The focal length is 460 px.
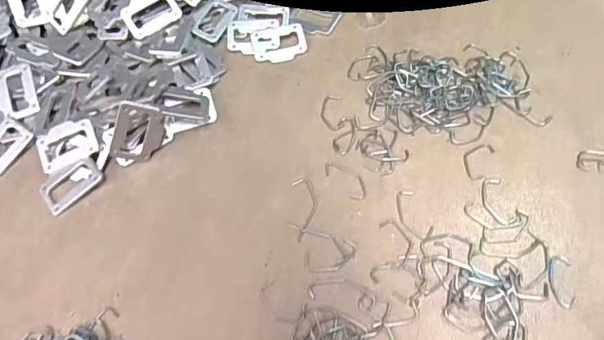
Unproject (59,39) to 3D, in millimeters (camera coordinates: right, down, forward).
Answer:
(-248, -134, 466)

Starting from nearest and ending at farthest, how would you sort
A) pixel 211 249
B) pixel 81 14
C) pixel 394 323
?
pixel 394 323 < pixel 211 249 < pixel 81 14

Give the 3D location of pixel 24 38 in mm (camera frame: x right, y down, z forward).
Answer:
(-285, -136, 467)

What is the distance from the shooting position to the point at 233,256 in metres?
0.348

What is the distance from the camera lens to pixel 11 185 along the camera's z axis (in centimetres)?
39.5

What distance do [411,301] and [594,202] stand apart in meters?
0.166

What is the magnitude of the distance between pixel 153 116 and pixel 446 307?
0.901 ft

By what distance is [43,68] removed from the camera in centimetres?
44.6

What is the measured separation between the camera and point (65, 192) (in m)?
0.385

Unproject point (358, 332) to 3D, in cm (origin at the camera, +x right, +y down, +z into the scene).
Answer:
(3.9, 11.2, 31.7)

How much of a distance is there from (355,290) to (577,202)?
187 mm

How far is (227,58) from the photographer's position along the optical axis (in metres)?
0.450

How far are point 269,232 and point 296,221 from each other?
0.076 ft

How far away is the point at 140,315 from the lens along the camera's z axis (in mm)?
333

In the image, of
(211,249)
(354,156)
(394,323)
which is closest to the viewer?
(394,323)

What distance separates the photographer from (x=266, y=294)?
334 mm

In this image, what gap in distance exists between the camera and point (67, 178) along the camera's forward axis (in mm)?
390

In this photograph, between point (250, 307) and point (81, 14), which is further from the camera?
point (81, 14)

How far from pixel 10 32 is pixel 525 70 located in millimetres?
506

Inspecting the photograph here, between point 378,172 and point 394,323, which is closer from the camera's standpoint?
point 394,323

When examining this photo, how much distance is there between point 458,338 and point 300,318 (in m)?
0.109

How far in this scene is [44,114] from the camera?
0.422 m

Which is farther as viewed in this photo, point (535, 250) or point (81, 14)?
point (81, 14)
